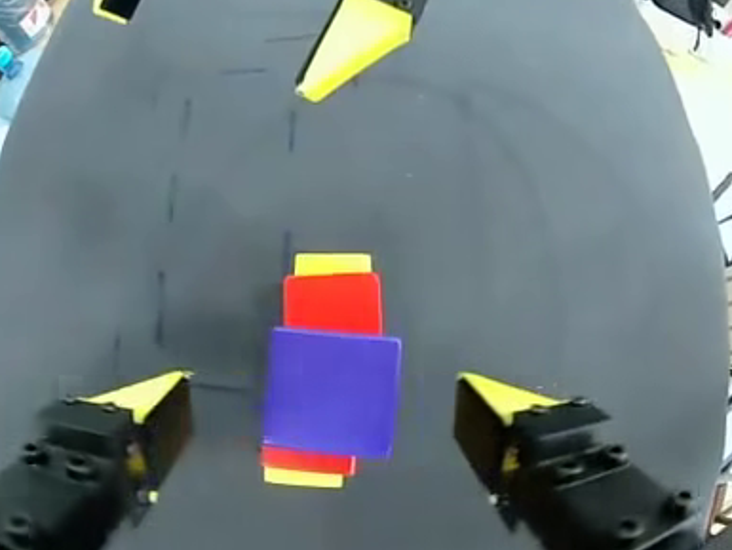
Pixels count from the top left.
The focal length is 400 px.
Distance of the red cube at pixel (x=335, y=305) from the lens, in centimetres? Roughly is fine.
12 centimetres
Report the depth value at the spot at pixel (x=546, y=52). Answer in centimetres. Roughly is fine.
29 centimetres
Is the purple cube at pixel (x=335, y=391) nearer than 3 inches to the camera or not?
nope
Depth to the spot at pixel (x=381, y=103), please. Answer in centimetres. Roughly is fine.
27 centimetres
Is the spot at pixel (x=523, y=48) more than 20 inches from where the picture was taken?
nope
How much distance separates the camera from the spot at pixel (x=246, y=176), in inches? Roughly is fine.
10 inches
